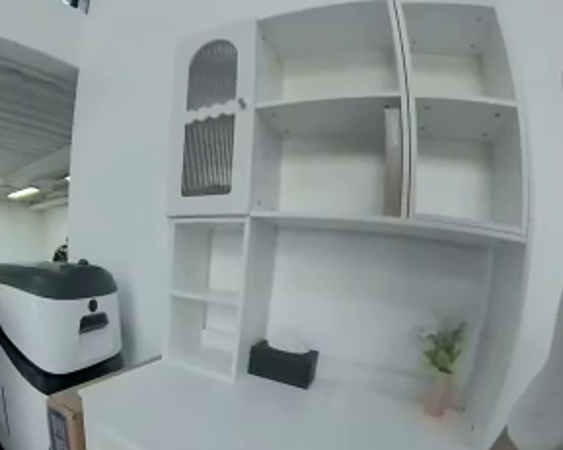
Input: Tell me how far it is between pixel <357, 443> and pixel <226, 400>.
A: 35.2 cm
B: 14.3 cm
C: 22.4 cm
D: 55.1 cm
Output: A
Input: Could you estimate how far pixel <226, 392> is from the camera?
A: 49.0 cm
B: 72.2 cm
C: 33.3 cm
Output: B
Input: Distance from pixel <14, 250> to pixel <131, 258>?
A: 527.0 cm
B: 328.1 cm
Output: A
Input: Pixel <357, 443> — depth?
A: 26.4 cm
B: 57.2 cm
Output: B
